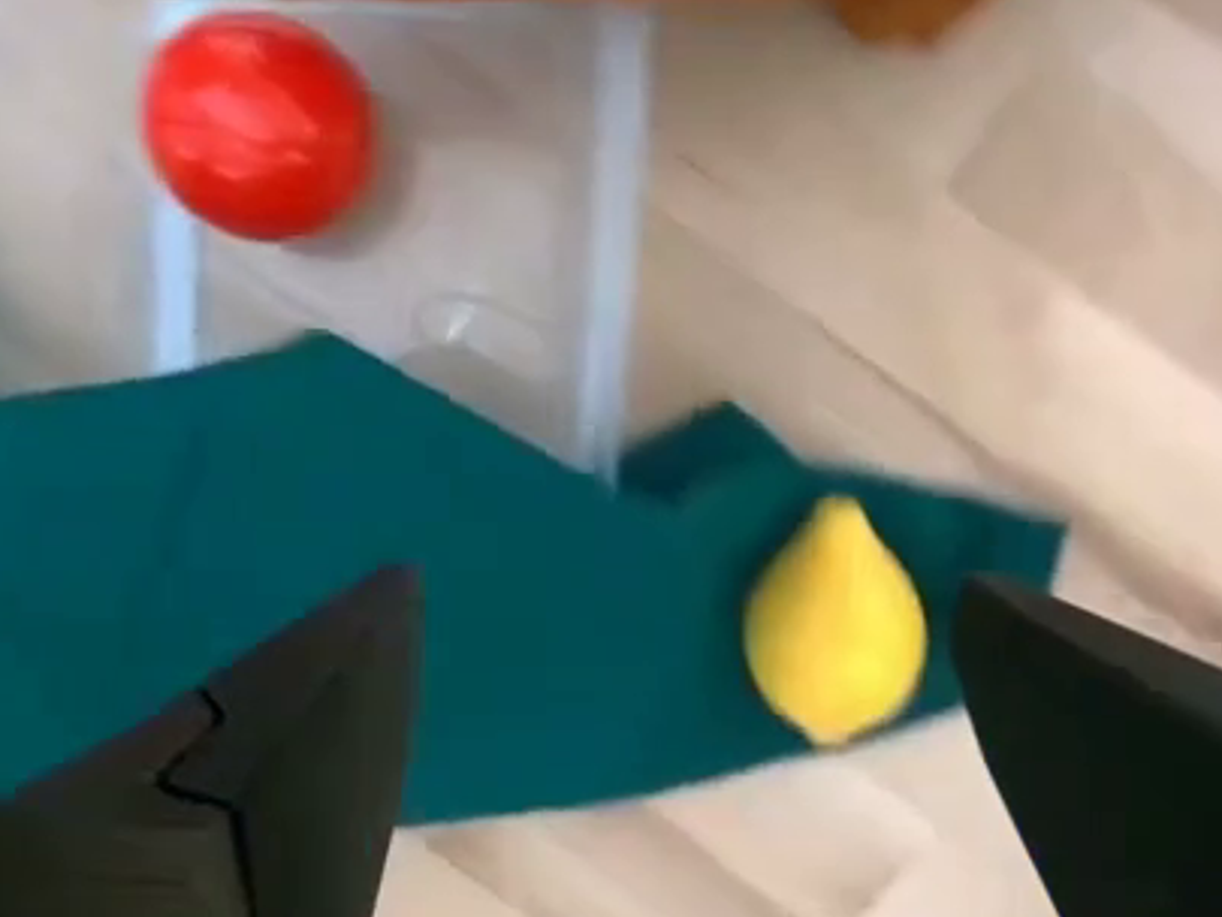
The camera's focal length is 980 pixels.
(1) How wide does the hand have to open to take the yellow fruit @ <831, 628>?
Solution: 1.8 in
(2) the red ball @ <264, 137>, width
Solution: 2.2 in
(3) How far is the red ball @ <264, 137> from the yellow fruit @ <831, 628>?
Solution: 7.0 in
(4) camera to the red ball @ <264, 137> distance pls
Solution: 9.0 in
